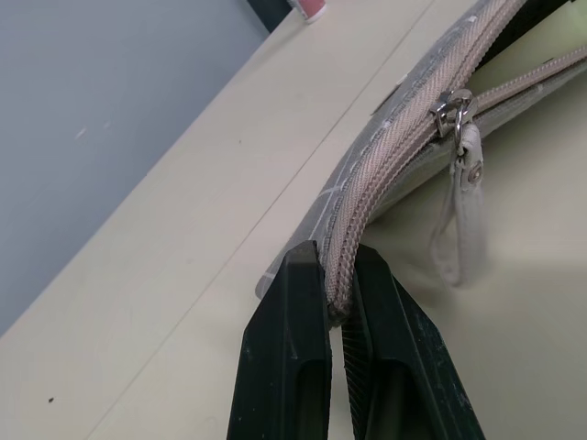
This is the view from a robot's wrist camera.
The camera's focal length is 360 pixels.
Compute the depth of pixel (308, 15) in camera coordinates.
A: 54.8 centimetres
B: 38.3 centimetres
A
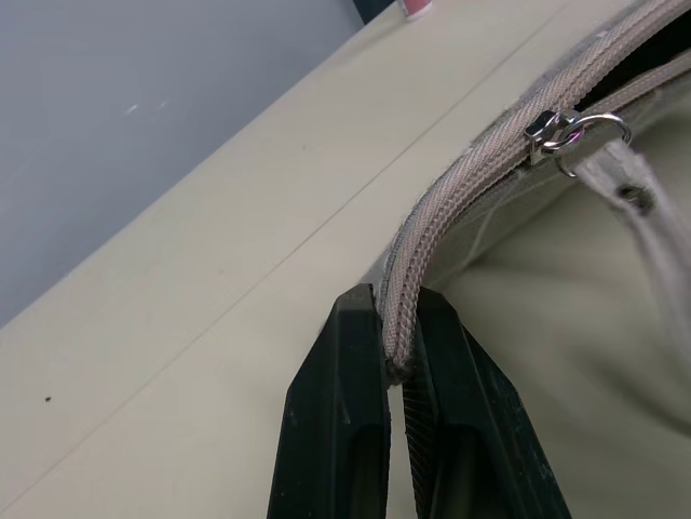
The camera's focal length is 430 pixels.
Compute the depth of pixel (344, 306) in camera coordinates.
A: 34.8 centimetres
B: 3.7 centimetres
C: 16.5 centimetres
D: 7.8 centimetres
D
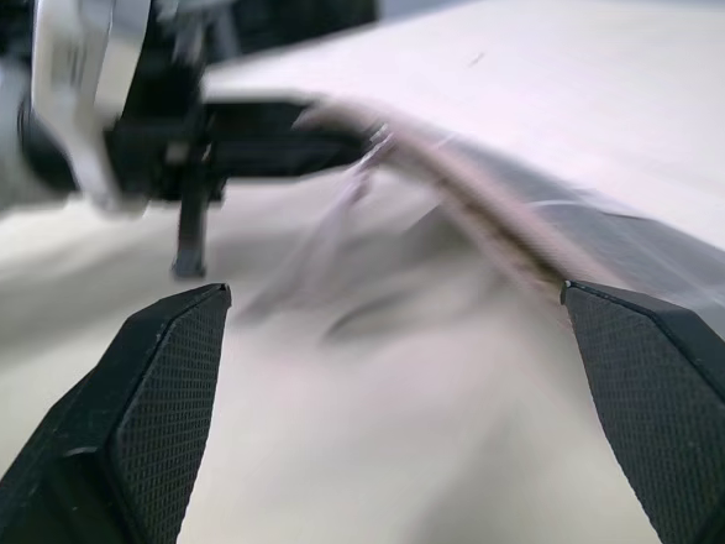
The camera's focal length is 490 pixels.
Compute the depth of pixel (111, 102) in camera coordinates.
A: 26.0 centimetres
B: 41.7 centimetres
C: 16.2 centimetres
C
